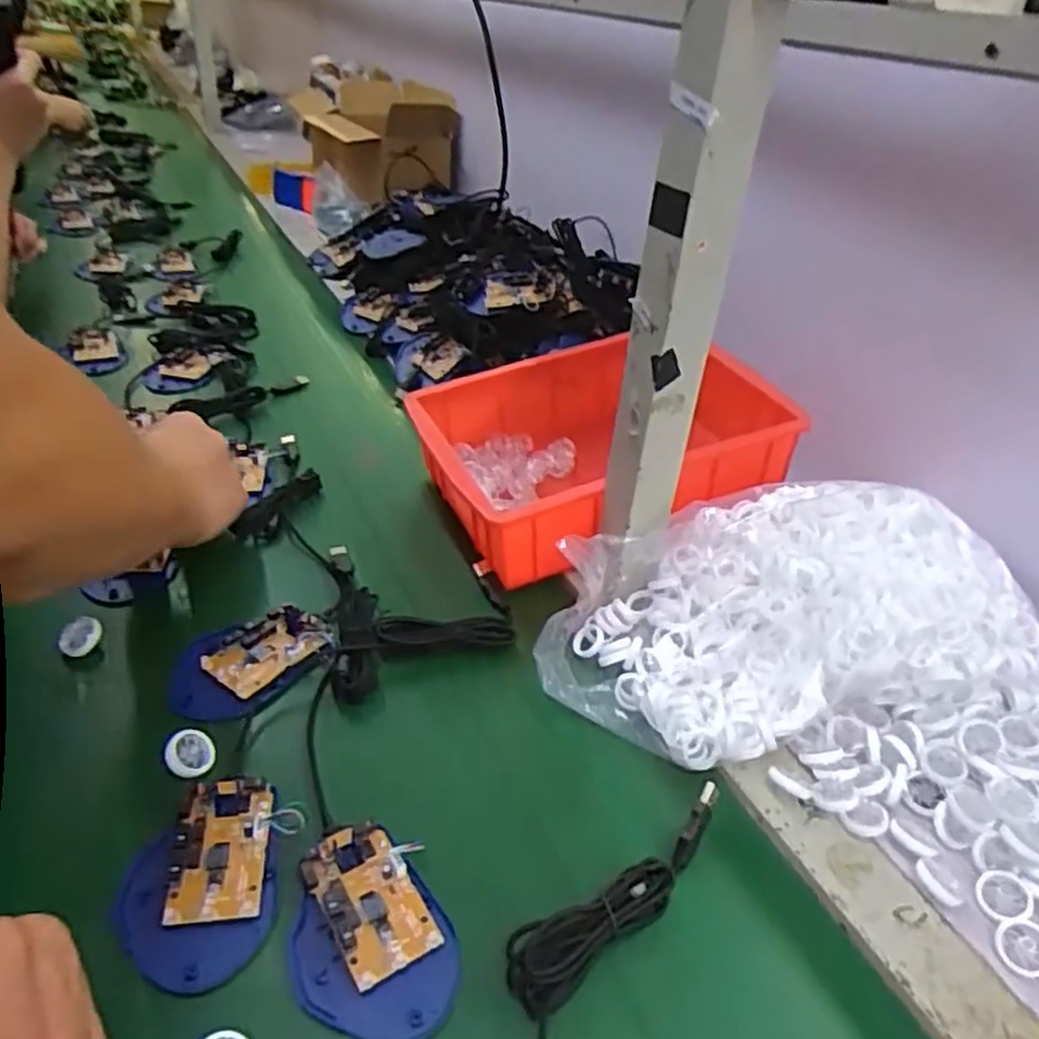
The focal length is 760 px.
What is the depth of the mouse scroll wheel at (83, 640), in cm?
51.2
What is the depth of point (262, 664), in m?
0.498
